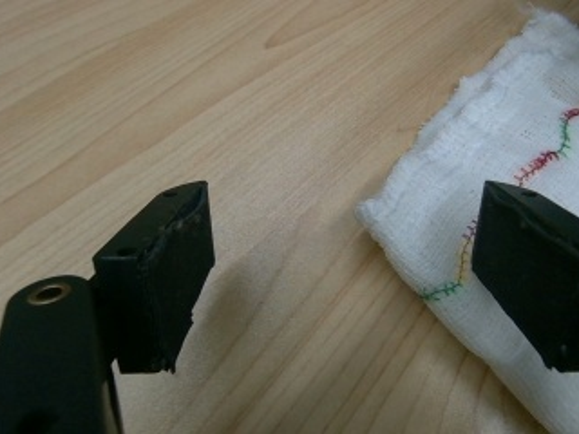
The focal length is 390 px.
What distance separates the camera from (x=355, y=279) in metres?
0.115

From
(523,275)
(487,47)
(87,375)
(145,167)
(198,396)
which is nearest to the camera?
(87,375)

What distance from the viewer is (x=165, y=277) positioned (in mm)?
73

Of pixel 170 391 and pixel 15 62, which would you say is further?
pixel 15 62

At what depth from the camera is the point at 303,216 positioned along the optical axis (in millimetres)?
124

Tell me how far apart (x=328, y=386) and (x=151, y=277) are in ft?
0.193

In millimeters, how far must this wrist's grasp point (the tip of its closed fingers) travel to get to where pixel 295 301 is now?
27

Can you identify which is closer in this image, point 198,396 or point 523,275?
point 523,275

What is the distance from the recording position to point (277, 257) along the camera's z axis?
0.386 ft

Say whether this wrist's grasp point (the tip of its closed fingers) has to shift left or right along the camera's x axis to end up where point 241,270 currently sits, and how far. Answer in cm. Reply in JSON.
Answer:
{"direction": "left", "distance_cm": 3.2}

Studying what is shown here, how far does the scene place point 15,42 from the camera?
0.512 ft

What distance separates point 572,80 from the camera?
0.139 meters

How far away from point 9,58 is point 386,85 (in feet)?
0.462

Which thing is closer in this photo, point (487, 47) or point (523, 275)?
point (523, 275)

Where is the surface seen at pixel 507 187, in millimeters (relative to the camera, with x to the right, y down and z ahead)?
(50, -7, 86)

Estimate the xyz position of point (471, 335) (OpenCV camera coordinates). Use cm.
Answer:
(4.3, 2.8, 9.1)

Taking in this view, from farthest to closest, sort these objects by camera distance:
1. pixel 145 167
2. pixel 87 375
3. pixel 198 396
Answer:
pixel 145 167, pixel 198 396, pixel 87 375

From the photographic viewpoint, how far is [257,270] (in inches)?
4.57

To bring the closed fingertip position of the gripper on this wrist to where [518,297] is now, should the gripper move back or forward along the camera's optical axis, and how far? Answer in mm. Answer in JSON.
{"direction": "back", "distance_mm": 33}

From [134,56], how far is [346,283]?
0.117m

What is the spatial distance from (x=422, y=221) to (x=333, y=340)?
4.0 cm

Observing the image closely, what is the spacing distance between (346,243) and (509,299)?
50 millimetres

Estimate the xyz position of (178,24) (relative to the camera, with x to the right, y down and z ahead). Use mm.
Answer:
(-45, -78, 161)

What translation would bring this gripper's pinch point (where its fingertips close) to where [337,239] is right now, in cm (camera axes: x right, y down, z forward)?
(-0.3, 0.5, 0.9)

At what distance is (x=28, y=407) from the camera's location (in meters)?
0.048

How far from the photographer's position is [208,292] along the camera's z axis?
11.4 centimetres

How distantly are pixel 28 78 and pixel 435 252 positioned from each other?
0.501ft
